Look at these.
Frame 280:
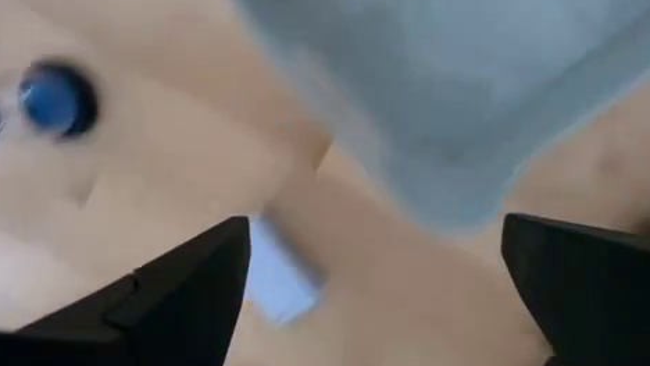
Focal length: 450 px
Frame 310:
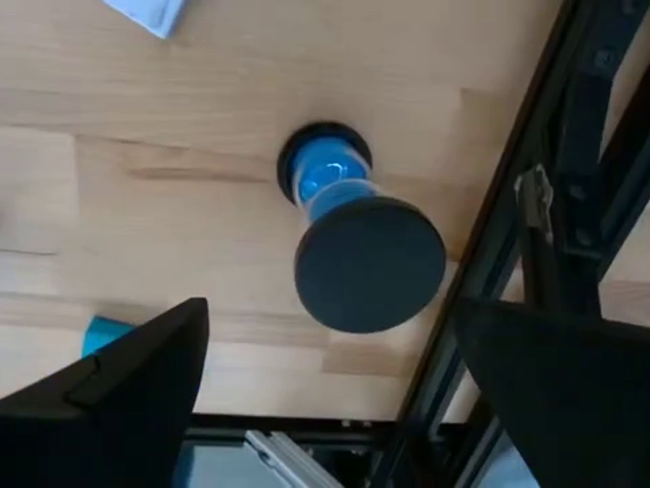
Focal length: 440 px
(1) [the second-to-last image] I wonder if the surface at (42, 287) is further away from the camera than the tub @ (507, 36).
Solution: Yes.
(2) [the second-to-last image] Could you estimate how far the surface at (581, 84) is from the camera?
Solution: 8.4 in.
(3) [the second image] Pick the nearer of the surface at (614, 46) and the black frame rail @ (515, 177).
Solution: The surface at (614, 46).
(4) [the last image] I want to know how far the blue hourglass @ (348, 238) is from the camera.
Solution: 4.8 in.
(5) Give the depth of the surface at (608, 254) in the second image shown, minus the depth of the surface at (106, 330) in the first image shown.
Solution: 7.2 in.
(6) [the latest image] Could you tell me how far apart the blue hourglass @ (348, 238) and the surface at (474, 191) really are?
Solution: 5.4 in.
